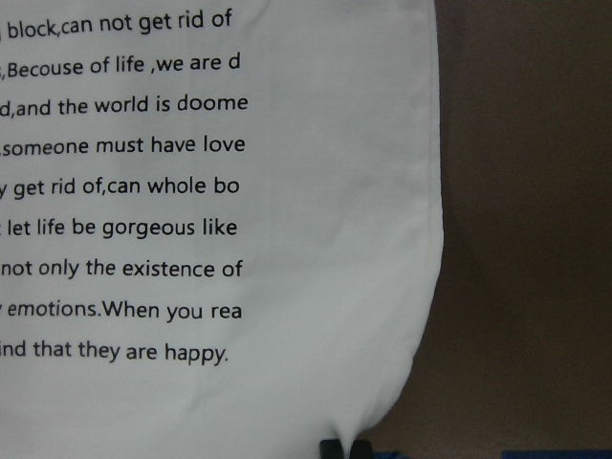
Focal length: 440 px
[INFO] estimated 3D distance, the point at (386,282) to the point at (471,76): 0.12 m
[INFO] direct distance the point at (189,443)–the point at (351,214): 0.15 m
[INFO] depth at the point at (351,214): 0.23 m
